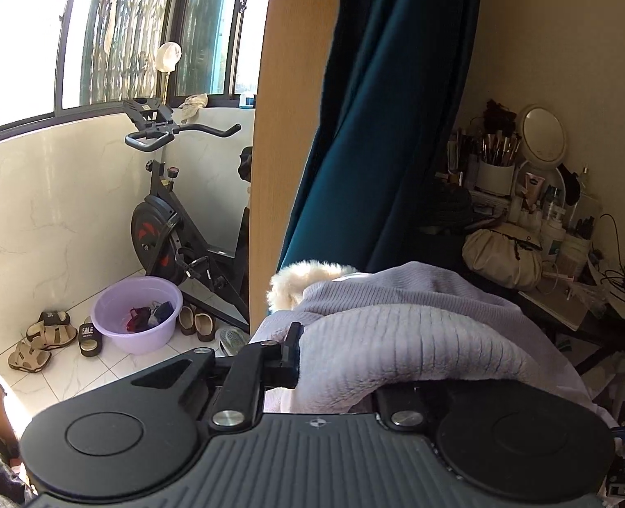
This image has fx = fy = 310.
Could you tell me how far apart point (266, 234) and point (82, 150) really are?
47.6 inches

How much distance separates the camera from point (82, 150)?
44.2 inches

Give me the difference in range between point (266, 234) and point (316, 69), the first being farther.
8.3 inches

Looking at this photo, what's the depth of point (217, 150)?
54.8 inches

